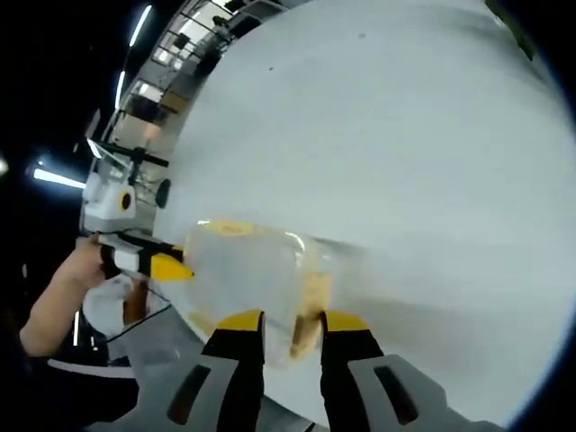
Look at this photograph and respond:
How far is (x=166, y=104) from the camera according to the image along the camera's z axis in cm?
338.5

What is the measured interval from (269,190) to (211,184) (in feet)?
0.539

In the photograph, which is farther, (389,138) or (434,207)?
(389,138)

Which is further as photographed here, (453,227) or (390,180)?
(390,180)

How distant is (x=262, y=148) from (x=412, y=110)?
219 millimetres

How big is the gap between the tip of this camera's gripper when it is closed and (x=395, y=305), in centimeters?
8.5

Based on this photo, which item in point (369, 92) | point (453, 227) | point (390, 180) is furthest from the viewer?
point (369, 92)

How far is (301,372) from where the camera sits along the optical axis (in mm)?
175

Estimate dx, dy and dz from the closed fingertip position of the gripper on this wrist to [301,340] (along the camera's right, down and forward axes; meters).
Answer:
(-0.004, 0.030, -0.009)

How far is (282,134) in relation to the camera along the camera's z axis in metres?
0.260

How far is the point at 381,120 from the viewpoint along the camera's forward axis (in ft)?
0.574

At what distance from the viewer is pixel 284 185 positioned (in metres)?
0.238

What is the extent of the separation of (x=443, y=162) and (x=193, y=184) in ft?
1.549

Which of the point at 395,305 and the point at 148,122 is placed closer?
the point at 395,305

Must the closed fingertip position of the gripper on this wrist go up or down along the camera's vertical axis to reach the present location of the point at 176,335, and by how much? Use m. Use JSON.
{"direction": "down", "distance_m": 0.207}

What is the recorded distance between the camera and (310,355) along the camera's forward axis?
174 mm

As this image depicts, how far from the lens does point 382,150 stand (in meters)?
0.171

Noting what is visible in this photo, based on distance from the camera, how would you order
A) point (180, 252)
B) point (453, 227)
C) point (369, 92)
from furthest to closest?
point (180, 252), point (369, 92), point (453, 227)

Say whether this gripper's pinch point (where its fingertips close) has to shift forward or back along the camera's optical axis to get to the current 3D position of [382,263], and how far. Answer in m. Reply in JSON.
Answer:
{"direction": "forward", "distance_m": 0.028}

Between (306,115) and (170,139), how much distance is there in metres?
4.629

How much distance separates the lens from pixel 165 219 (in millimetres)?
506

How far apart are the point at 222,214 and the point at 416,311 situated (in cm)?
30.2

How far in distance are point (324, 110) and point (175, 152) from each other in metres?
0.613

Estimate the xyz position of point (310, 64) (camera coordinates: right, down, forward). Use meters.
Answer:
(0.034, -0.290, 0.261)

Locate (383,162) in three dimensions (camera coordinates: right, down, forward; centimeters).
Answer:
(9.3, -6.0, 16.9)

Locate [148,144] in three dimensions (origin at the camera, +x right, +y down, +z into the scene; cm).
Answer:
(-384.2, -207.7, 373.6)

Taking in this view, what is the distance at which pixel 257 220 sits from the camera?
254 millimetres
